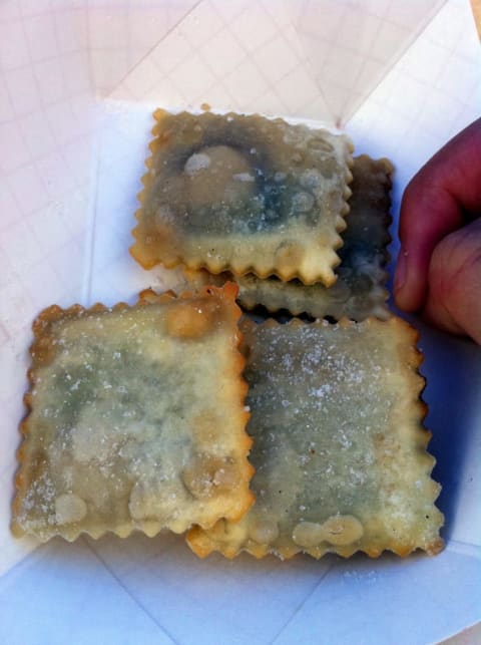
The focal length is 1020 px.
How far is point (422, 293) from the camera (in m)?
0.26
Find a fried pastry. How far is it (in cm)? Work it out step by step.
Pixel: (134, 418)
Opposite edges: (46, 539), (228, 284)
Size in the image = sqrt((228 - 46)^2 + (539 - 284)^2) = 313 px
True size ≈ 7.2 cm
Distance from the camera = focal length * true size / size in the image = 1020 * 7.2 / 313 = 23.5 cm
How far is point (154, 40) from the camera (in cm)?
29.7
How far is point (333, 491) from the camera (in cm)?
23.6
